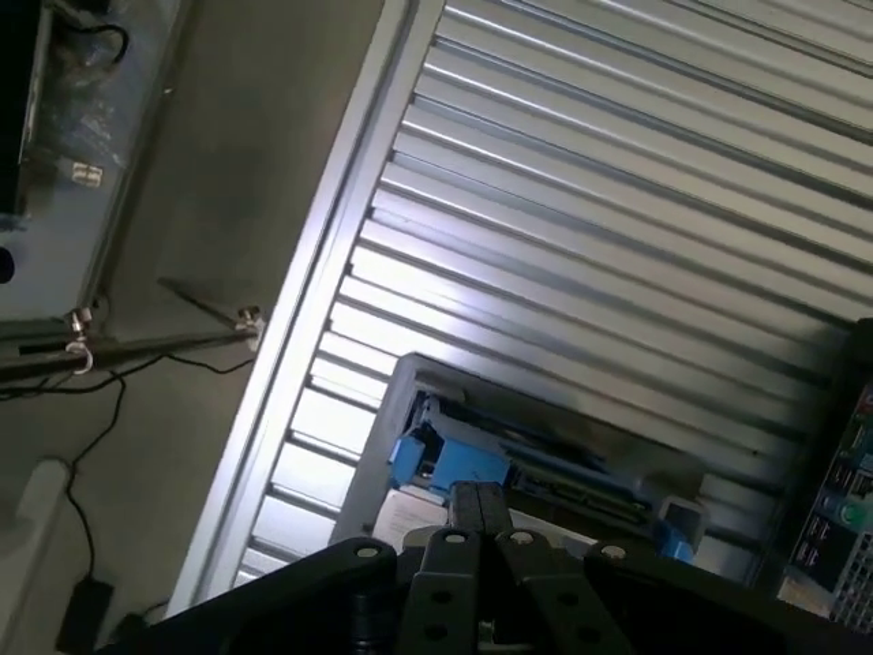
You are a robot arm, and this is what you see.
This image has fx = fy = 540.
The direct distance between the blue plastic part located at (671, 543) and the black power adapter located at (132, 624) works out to 55.9 inches.
